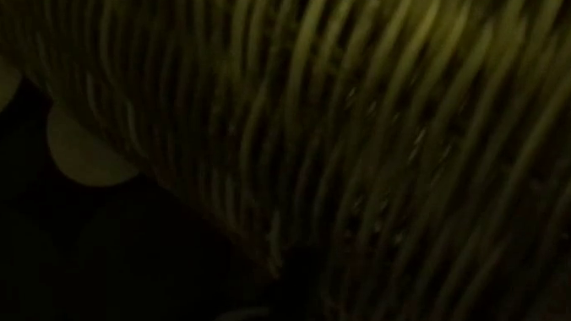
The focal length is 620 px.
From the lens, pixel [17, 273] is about 30 cm away.
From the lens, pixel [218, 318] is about 34 cm away.
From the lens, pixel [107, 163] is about 32 cm away.
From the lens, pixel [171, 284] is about 33 cm away.
